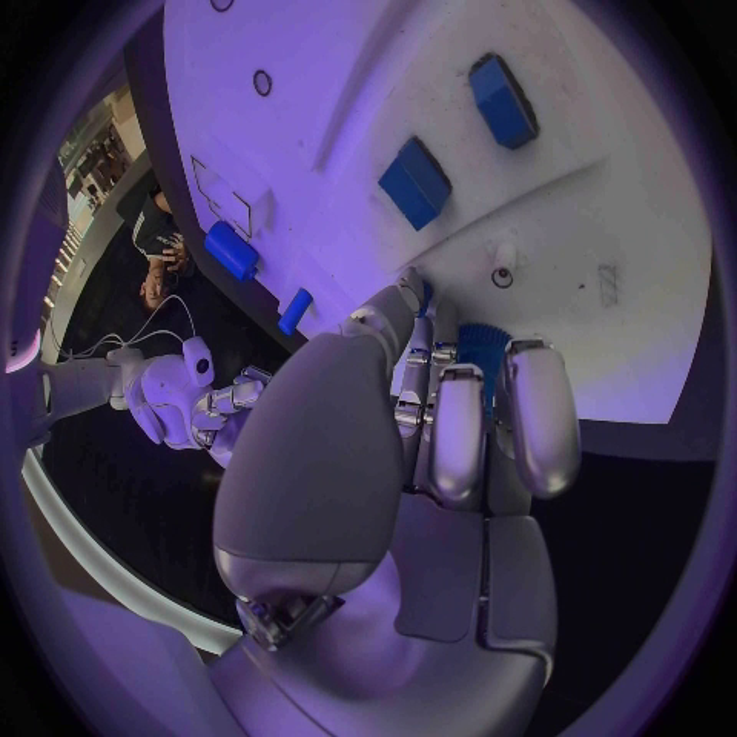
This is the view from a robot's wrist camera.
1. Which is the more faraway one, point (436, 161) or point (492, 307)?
Point (492, 307).
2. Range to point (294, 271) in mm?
197 mm.
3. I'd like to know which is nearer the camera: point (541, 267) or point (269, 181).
Point (541, 267).
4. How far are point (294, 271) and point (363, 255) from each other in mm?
99 mm.
